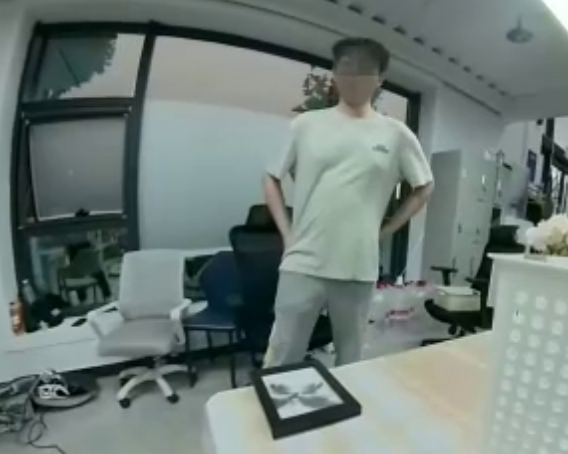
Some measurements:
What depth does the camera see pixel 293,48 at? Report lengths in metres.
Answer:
Around 2.84 m.
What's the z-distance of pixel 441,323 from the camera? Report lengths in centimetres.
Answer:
264 cm or so.
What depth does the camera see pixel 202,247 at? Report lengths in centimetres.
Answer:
268 cm.
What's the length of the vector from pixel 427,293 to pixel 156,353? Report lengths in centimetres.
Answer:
Roughly 237 cm in a straight line.
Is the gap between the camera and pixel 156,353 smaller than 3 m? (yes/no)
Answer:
yes
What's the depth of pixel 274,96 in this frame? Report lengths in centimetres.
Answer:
285 cm or so.
